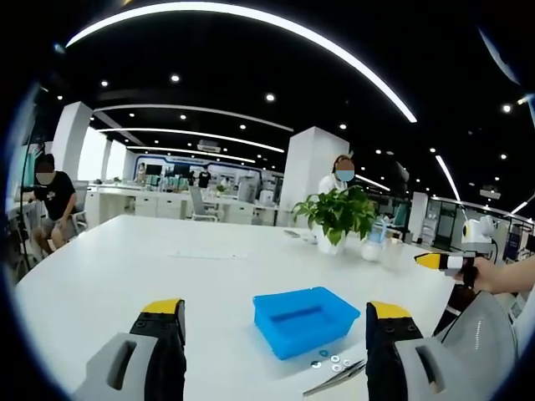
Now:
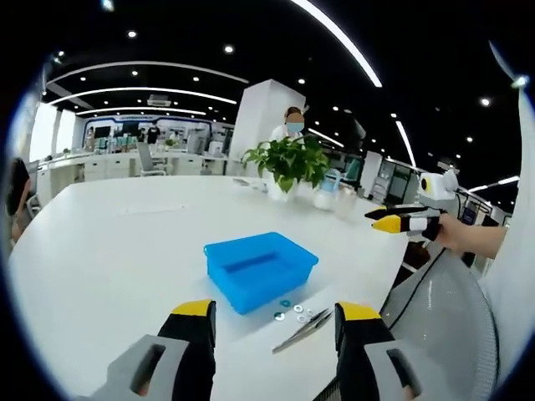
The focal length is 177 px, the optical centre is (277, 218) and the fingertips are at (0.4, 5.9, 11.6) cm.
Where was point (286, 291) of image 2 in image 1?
[326, 342]
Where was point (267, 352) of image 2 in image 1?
[298, 394]
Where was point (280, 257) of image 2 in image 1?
[324, 311]
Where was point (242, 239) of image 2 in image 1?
[290, 292]
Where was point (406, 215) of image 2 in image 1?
[445, 253]
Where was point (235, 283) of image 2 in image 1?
[279, 332]
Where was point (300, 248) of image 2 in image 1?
[344, 302]
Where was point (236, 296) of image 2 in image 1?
[279, 343]
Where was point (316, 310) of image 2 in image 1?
[352, 360]
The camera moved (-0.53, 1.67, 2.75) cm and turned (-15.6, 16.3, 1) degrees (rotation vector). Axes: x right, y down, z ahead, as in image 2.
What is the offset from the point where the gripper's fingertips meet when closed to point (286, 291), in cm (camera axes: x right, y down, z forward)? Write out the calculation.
In image 1: (326, 342)
Lens distortion: too large to triangulate
Estimated depth ~ 28.0 cm
Right of the camera ~ 1.5 cm
Down from the camera ~ 12.3 cm
From the fingertips = (right, down, depth) - fingertips = (1.5, 12.3, 28.0) - (0.4, 5.9, 11.6) = (1.1, 6.4, 16.4) cm
Between the fingers? no
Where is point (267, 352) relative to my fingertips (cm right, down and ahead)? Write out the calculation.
In image 1: (298, 394)
Lens distortion: too large to triangulate
Estimated depth ~ 17.1 cm
Right of the camera ~ -1.2 cm
Down from the camera ~ 16.5 cm
From the fingertips = (right, down, depth) - fingertips = (-1.2, 16.5, 17.1) - (0.4, 5.9, 11.6) = (-1.6, 10.6, 5.5) cm
Between the fingers? no
